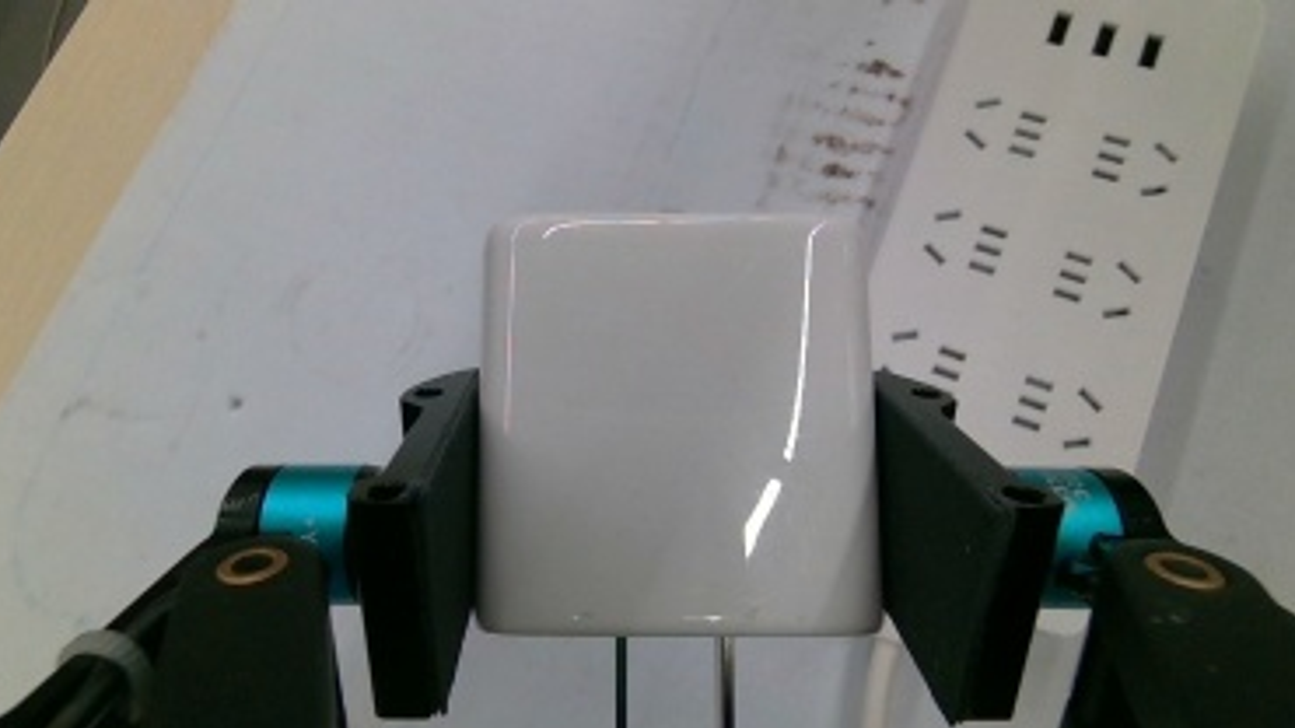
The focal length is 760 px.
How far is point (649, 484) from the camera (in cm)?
7.8
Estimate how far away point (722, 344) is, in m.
0.080
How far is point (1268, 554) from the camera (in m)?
0.226
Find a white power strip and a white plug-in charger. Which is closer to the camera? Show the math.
White power strip: at (1069, 229), depth ≈ 22.8 cm
White plug-in charger: at (677, 421), depth ≈ 7.9 cm
Comparison: 7.9 < 22.8
Closer: white plug-in charger
